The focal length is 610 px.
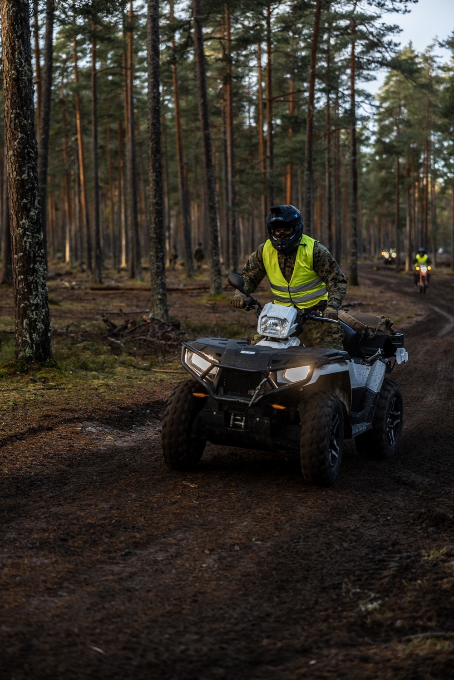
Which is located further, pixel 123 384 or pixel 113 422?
pixel 123 384

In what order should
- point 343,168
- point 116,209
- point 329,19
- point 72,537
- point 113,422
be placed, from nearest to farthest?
point 72,537 → point 113,422 → point 329,19 → point 116,209 → point 343,168

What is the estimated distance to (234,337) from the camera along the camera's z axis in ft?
44.8

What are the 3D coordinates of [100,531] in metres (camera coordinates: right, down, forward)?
(-0.88, 1.33, 4.25)

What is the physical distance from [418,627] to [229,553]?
50.7 inches

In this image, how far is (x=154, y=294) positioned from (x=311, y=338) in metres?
10.2

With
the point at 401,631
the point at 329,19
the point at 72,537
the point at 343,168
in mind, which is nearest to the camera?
the point at 401,631

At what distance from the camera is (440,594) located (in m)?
3.38

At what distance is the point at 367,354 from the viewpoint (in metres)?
6.62

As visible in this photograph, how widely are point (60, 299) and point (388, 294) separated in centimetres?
1472

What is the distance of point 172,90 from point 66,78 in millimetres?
7907

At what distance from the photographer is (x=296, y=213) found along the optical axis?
5.80 m

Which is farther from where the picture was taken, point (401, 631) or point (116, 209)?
point (116, 209)

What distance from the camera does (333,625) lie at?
3.08 m

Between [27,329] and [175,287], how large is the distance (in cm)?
1813

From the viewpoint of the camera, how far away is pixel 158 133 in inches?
629

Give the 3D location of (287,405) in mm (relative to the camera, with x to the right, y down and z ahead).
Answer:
(528, 577, 5383)

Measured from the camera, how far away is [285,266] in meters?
6.03

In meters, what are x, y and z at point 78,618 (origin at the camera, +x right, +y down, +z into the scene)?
(-0.75, 1.42, 3.12)

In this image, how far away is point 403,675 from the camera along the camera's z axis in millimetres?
2668

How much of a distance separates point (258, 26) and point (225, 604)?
26962mm

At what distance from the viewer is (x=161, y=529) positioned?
4332mm

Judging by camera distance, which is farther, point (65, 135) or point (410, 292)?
point (65, 135)
